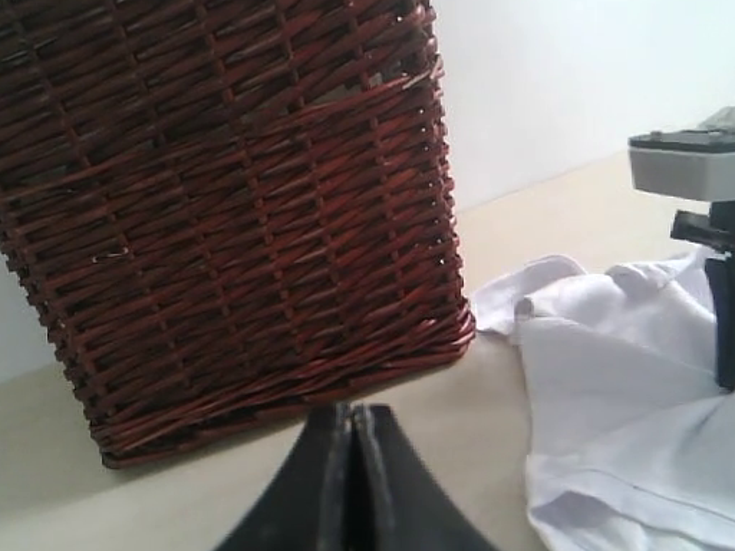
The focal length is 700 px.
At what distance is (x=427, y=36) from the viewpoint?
41.1 cm

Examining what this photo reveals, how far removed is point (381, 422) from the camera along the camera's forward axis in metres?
0.109

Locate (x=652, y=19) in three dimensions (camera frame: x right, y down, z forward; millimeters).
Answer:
(278, -250, 701)

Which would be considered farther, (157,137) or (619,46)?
(619,46)

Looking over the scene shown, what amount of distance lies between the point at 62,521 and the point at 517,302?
0.356 meters

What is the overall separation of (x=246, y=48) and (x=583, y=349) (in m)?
0.290

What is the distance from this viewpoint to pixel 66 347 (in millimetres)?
434

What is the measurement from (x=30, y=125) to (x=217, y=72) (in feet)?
0.338

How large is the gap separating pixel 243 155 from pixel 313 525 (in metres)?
0.345

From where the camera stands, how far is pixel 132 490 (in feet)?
1.549

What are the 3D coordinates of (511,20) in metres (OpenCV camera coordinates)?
(0.133, -0.236, 0.658)

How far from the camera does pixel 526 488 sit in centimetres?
38.8

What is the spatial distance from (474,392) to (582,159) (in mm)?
374

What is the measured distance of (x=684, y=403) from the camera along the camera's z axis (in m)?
0.413

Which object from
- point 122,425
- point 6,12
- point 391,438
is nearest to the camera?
point 391,438

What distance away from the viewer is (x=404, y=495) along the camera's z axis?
0.284ft

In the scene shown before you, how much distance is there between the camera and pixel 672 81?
73.9cm

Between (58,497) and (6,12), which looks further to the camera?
(58,497)

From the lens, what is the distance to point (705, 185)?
1.098 ft

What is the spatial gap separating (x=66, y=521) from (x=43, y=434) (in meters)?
0.122

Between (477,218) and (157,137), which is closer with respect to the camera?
(157,137)

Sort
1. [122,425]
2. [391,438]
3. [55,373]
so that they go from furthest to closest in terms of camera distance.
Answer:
1. [55,373]
2. [122,425]
3. [391,438]

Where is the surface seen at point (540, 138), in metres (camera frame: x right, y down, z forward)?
(0.175, -0.139, 0.723)
